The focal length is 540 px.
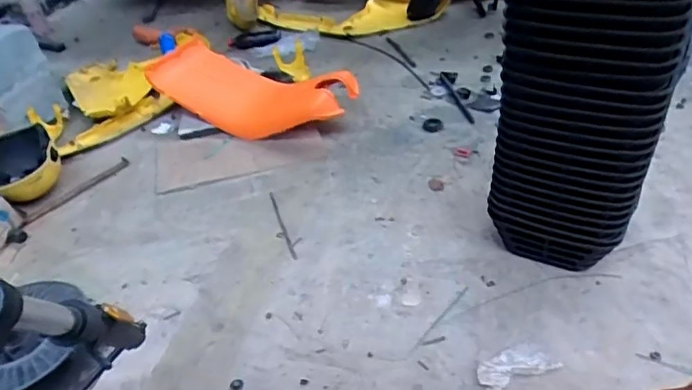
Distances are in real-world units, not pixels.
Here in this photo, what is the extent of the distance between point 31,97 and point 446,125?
45.35 inches

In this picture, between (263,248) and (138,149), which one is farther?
(138,149)

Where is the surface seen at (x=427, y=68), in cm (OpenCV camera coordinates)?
(22.3, -34.7, 148.0)

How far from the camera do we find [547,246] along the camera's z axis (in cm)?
106.1

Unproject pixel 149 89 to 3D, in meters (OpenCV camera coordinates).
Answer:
(-0.544, -0.293, 1.496)

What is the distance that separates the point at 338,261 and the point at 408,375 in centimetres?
29.2

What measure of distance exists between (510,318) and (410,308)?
7.49 inches

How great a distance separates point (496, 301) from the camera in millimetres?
1053

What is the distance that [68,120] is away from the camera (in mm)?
1562

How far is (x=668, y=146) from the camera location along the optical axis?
1346 millimetres

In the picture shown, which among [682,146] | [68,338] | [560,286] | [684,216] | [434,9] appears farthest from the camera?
[434,9]

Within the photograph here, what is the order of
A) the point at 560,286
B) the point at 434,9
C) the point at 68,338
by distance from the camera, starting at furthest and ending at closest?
1. the point at 434,9
2. the point at 560,286
3. the point at 68,338

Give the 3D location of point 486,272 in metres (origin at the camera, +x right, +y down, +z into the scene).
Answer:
(0.282, 0.155, 1.085)

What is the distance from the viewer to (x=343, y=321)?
3.501 ft

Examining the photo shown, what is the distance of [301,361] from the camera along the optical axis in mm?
1010

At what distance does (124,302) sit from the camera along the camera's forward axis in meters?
1.159

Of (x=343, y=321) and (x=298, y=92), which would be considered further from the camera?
(x=298, y=92)

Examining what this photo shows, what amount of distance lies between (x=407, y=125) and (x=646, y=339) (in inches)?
28.95

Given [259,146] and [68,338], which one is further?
[259,146]

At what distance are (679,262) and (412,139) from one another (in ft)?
2.135

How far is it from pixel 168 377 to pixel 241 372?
134 mm

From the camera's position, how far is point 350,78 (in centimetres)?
131.9

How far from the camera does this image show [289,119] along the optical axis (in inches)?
54.43
